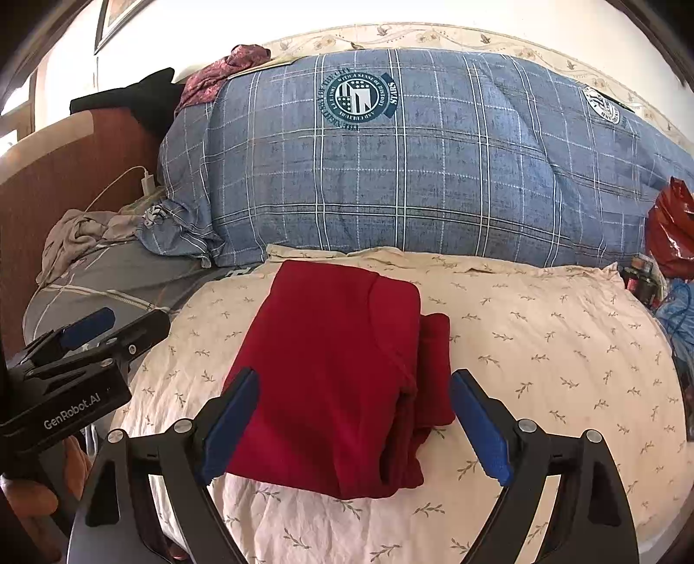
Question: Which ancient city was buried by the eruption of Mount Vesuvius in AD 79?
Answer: Pompeii was buried by that eruption.

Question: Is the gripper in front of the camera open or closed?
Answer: The gripper is open.

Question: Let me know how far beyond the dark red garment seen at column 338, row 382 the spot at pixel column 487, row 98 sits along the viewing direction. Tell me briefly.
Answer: Looks like 0.158m.

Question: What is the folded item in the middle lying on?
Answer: A cream sheet with a leaf print

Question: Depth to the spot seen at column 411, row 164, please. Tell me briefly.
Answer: Its depth is about 0.431m.

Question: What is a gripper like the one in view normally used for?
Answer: Grasping and moving objects

